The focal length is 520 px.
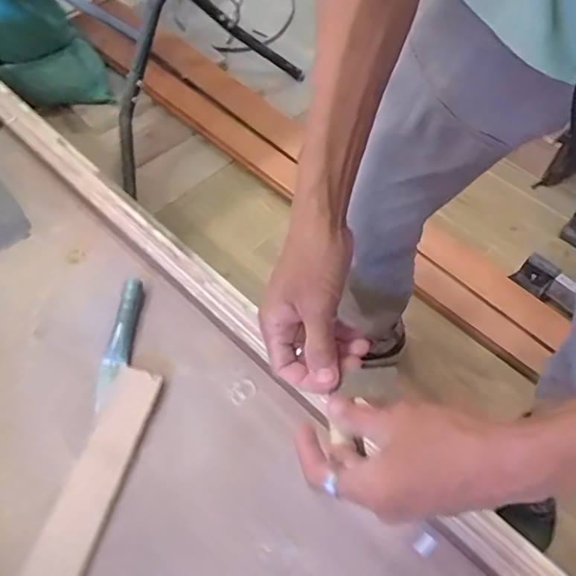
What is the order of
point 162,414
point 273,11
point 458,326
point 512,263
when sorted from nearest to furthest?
point 162,414
point 458,326
point 512,263
point 273,11

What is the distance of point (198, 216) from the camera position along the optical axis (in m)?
1.328

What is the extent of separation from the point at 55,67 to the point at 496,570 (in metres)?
1.539

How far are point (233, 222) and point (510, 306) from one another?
69.8 cm

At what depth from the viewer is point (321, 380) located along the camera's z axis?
0.379 m

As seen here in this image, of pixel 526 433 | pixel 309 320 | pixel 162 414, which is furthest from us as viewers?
pixel 162 414

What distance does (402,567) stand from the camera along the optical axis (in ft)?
1.825

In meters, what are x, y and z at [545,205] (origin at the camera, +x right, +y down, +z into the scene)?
(0.638, -0.204, 1.288)

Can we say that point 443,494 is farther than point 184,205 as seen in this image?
No

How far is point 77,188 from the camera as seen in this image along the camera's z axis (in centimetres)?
85.4

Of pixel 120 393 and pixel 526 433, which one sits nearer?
pixel 526 433

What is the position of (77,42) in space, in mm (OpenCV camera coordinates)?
(-596, -692, 1467)

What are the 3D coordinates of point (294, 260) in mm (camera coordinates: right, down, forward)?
(5, -21, 382)

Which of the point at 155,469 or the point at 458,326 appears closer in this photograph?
the point at 155,469

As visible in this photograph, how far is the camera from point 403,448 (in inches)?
12.06

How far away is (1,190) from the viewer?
847 mm

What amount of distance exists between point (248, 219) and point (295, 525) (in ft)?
2.806

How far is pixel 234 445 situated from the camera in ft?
2.041

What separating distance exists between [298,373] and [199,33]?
5.018 feet

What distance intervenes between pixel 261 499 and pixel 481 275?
2.945 ft

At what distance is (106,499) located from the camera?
1.963 ft

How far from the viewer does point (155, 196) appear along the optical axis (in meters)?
1.372

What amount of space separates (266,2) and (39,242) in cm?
145.0
